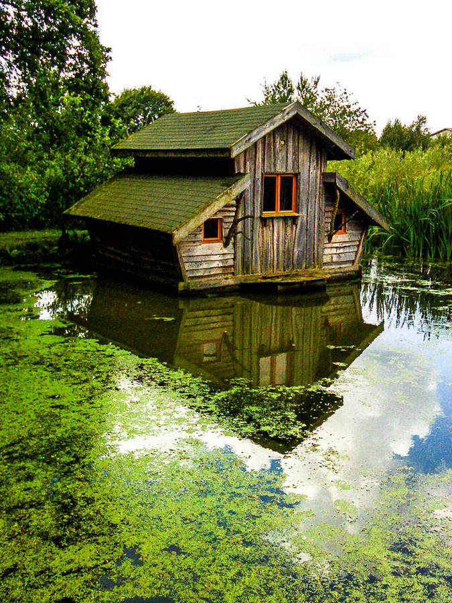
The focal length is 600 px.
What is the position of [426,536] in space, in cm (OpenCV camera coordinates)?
(143, 168, 426)

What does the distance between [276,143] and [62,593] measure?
10.6 meters

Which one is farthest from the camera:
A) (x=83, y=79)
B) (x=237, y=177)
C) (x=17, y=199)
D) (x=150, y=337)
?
(x=83, y=79)

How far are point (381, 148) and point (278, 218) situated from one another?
1930 centimetres

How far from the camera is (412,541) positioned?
419 cm

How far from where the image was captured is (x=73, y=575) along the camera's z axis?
3.74 metres

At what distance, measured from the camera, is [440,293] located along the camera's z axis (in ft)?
40.8

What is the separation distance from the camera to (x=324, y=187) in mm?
13673

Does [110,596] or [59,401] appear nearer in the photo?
[110,596]

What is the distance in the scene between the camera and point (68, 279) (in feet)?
45.0

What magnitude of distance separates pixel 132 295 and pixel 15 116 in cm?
722

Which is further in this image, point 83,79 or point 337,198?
point 83,79

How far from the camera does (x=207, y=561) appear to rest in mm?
3908

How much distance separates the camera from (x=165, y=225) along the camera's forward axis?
1118cm

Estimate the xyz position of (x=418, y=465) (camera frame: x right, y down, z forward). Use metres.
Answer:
(1.71, 1.46, 5.29)

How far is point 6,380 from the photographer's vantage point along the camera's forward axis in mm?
7039

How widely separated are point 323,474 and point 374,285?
8.87 meters

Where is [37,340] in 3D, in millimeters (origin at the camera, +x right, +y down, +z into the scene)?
(-2759, 564, 8725)

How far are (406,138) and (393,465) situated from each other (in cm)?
4030

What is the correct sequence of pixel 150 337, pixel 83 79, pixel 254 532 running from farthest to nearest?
pixel 83 79, pixel 150 337, pixel 254 532

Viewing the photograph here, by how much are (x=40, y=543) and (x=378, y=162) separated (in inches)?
842

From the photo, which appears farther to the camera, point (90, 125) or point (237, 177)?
point (90, 125)

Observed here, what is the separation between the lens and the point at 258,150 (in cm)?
1246
